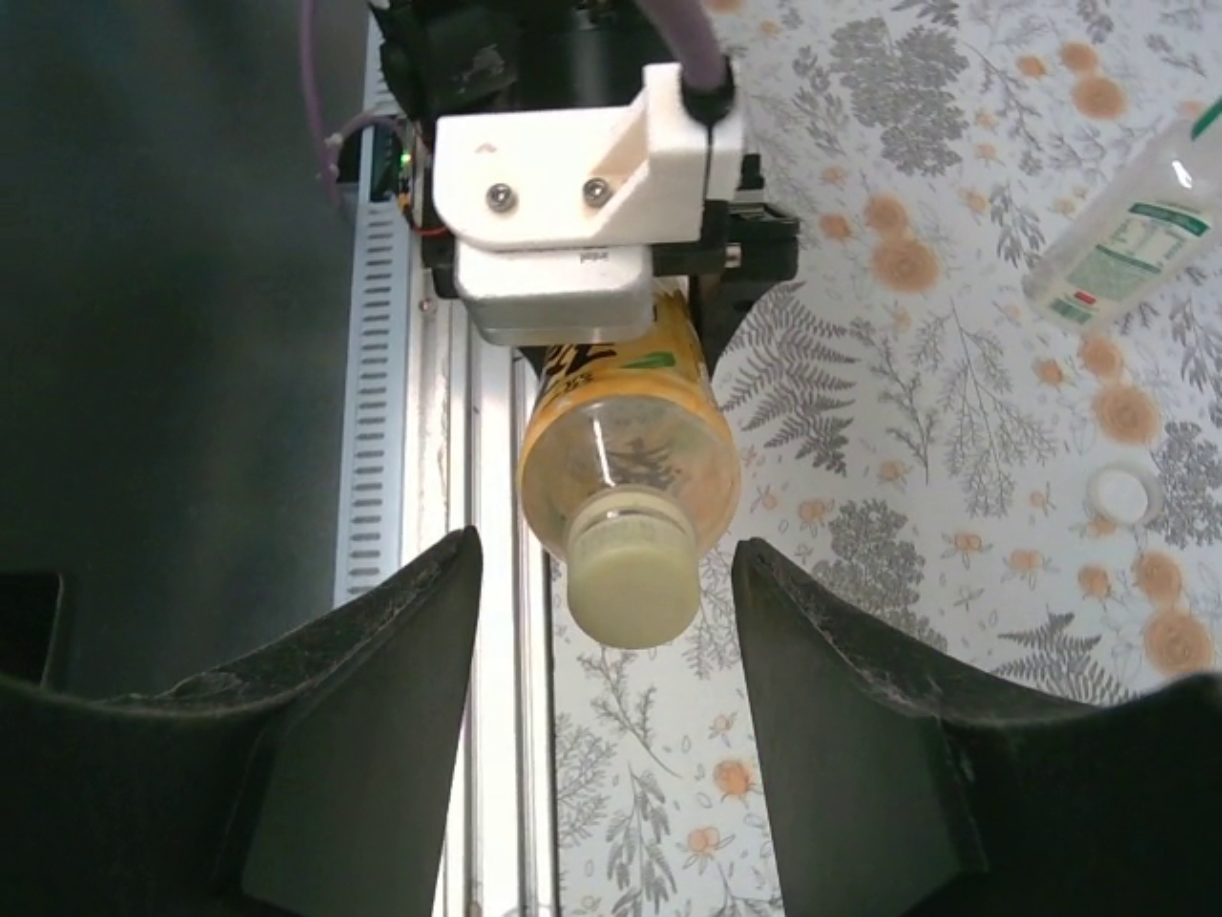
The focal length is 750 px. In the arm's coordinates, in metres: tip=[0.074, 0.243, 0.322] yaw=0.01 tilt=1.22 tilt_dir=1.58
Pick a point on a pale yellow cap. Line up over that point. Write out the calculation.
Pale yellow cap: pixel (636, 574)
Going straight down, the gripper lands at: (606, 563)
Gap right in the image ≈ 0.006 m
Gap up in the image ≈ -0.002 m
Image right, in the arm's axes = (cos(yaw), sin(yaw)) = (cos(0.01), sin(0.01)) = (1.000, 0.010)
Image up, in the arm's axes = (-sin(yaw), cos(yaw)) = (-0.010, 1.000)
Move = gap right × image right + gap up × image up = 0.006 × (1.000, 0.010) + (-0.002) × (-0.010, 1.000) = (0.006, -0.002) m
New position = tip + move = (0.074, 0.243) + (0.006, -0.002) = (0.080, 0.241) m
Length of the move = √(0.006² + (-0.002)²) = 0.006 m
Lined up before moving (within 0.02 m)? 0.006 < 0.02, so yes
